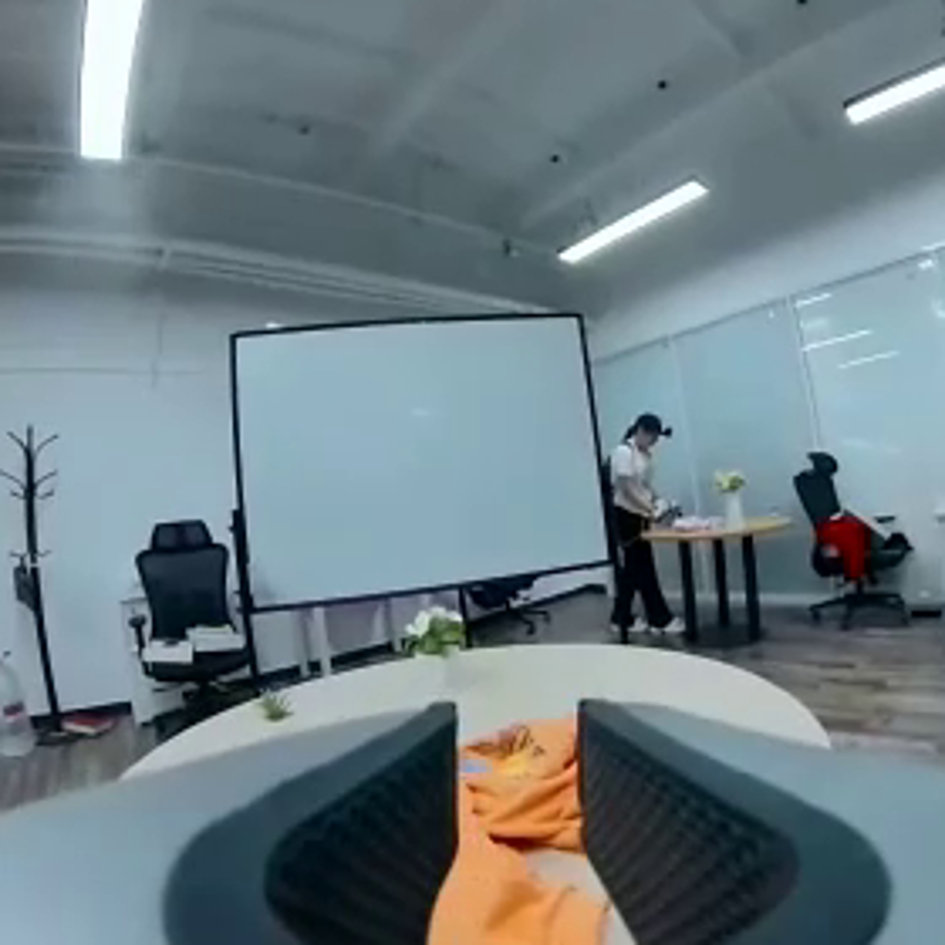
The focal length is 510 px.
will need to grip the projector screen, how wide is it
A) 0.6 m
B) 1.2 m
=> B
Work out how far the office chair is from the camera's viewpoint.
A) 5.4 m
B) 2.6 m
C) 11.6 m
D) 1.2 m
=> B
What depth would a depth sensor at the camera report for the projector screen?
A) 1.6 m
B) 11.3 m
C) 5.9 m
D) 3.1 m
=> A
